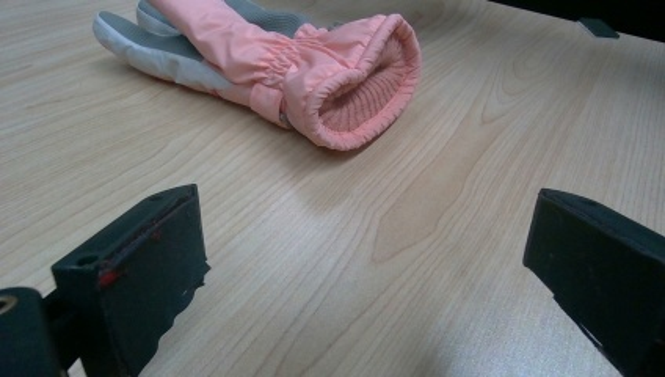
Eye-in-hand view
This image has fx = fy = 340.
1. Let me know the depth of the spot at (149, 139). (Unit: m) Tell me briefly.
Roughly 0.191 meters from the viewpoint.
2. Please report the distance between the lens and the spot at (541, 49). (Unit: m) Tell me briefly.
It's roughly 0.296 meters from the lens.
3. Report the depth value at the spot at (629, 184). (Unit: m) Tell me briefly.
Somewhere near 0.178 meters.
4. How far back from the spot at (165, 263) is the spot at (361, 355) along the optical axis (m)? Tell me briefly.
Looks like 0.042 meters.
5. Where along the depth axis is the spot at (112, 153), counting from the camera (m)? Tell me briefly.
Depth: 0.181 meters.
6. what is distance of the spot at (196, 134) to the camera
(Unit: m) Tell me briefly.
Roughly 0.194 meters from the viewpoint.
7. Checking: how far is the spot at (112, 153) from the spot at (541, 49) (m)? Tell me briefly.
I get 0.338 meters.
